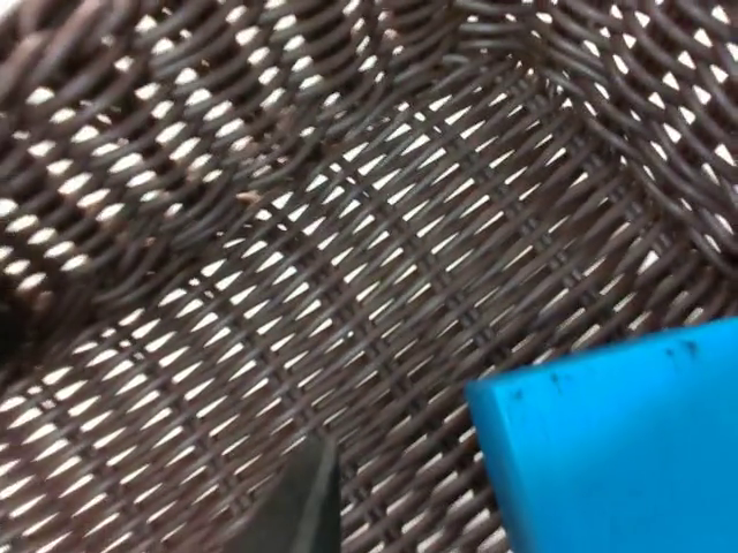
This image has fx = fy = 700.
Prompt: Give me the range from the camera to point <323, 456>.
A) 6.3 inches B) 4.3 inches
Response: B

